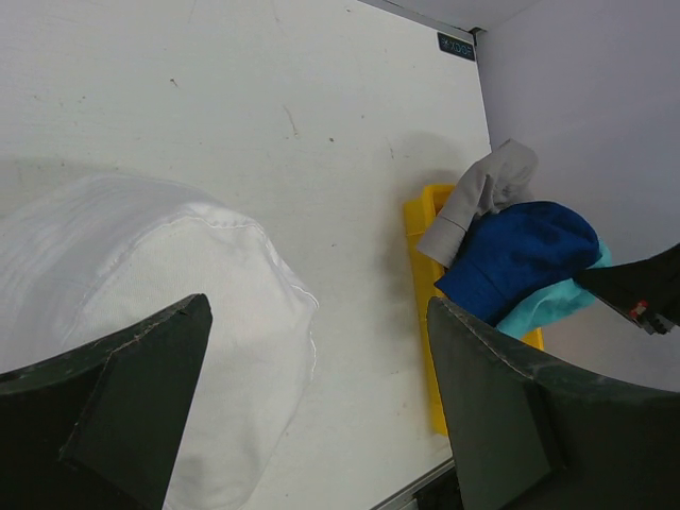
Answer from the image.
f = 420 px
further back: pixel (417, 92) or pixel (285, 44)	pixel (417, 92)
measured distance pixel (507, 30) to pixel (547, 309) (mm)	597
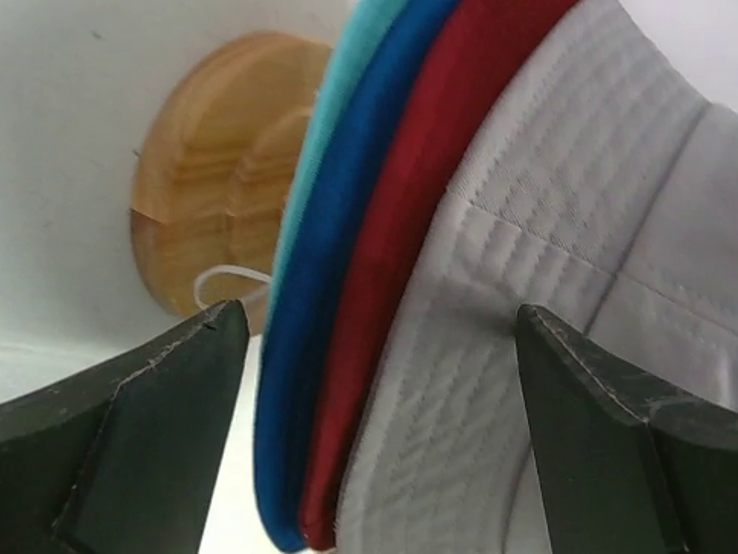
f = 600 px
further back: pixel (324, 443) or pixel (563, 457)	pixel (324, 443)
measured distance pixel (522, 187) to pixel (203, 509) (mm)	104
